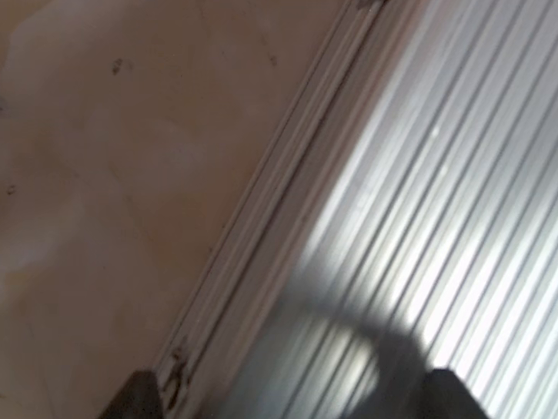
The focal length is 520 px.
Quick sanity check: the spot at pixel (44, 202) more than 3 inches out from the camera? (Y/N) Y
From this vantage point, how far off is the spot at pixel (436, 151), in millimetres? Measured from the camera, the spot at pixel (436, 151) is 90 millimetres away.
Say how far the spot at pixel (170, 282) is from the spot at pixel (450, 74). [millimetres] Measured in 3D, the distance from the spot at pixel (170, 282) to the spot at pixel (450, 74) is 98 millimetres.
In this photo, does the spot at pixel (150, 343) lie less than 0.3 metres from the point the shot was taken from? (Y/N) Y
